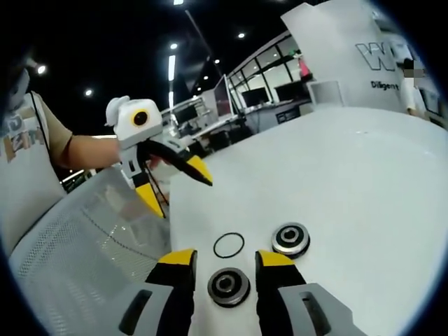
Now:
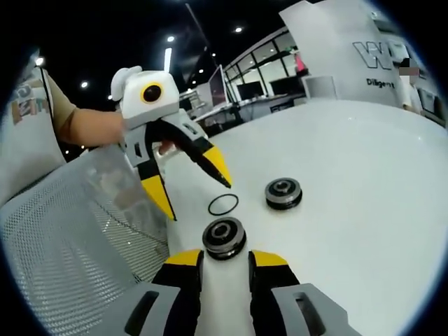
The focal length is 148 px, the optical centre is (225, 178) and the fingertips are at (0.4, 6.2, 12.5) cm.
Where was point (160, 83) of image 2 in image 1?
[146, 109]
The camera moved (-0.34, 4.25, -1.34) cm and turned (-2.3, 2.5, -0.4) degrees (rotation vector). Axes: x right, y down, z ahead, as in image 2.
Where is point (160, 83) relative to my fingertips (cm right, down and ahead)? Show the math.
Same point in image 1: (146, 109)
Lens distortion: too large to triangulate
Depth by eye ~ 13.8 cm
Right of the camera ~ -7.8 cm
Down from the camera ~ -11.3 cm
From the fingertips = (right, down, depth) - fingertips = (-7.8, -11.3, 13.8) - (0.4, 6.2, 12.5) = (-8.2, -17.5, 1.3) cm
Would closing now pinch that exact spot? no
